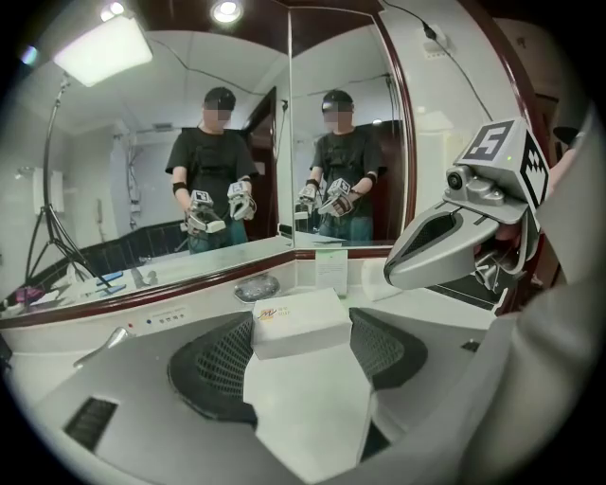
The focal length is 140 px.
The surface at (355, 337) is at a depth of 83 millimetres.
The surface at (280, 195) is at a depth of 949 millimetres.
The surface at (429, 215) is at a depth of 121 millimetres.
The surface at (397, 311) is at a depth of 318 millimetres.
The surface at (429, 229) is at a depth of 120 millimetres.
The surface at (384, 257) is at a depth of 403 millimetres.
